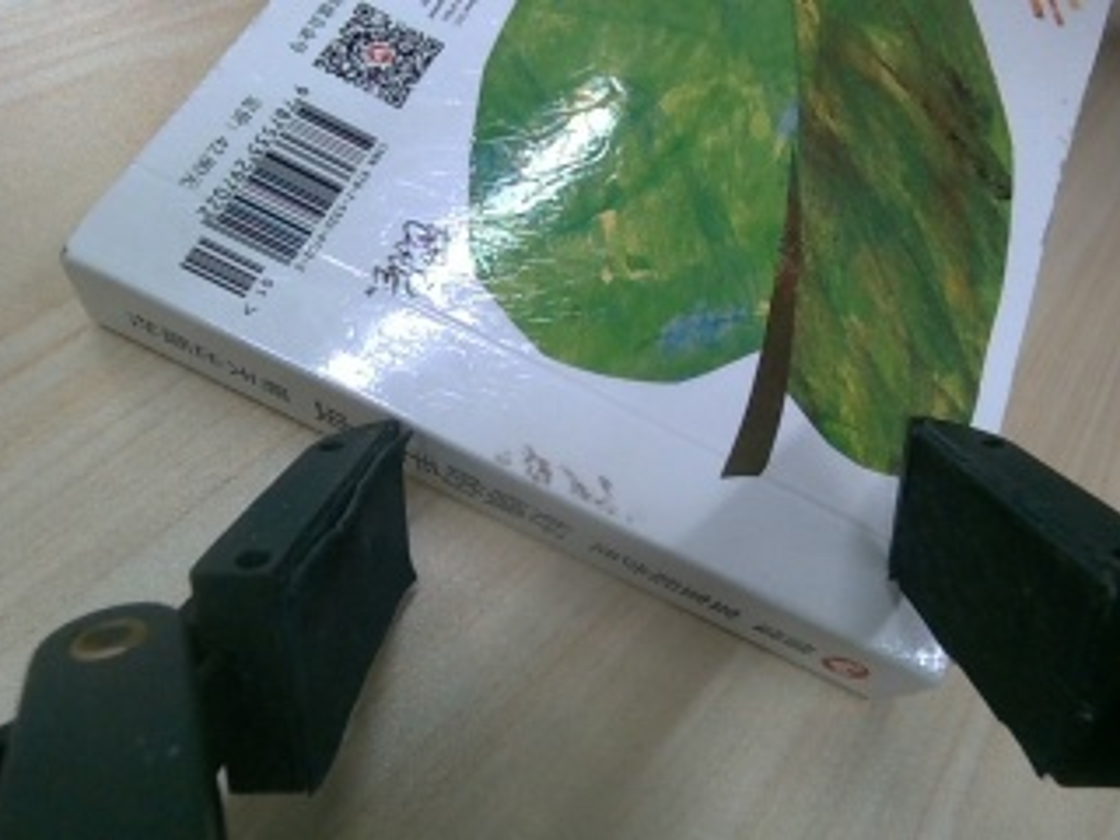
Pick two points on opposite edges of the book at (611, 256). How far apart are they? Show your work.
True size ≈ 14.1 cm
Edges: (148, 144), (1011, 354)
Apparent size = √((1011 - 148)² + (354 - 144)²) = 888 px
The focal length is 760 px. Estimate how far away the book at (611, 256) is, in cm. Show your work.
Depth = focal length · true size / apparent size = 760 · 14.1 / 888 = 12.1 cm
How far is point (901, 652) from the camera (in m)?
0.096
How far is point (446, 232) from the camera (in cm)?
11.4
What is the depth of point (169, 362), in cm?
11.0
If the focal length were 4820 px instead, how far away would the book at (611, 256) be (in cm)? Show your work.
Depth = focal length · true size / apparent size = 4820 · 14.1 / 888 = 76.5 cm
